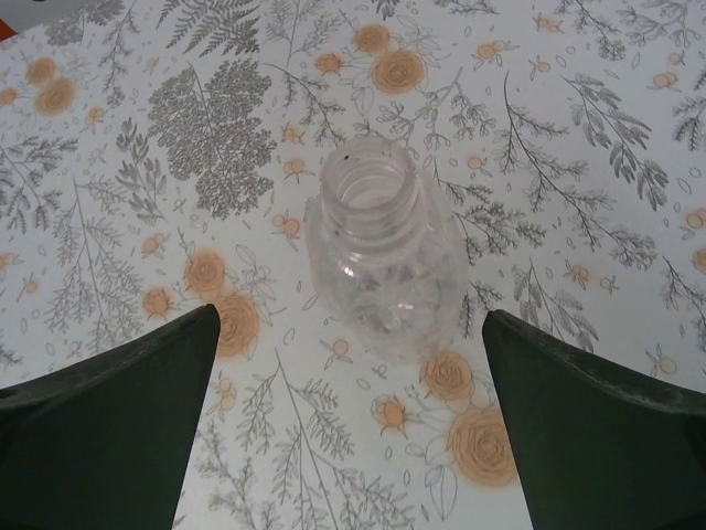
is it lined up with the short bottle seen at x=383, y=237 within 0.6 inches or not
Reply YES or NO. NO
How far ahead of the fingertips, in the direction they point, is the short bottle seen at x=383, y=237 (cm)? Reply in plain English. The remaining forward travel before the fingers are even with the short bottle seen at x=383, y=237 is 0.5 centimetres.
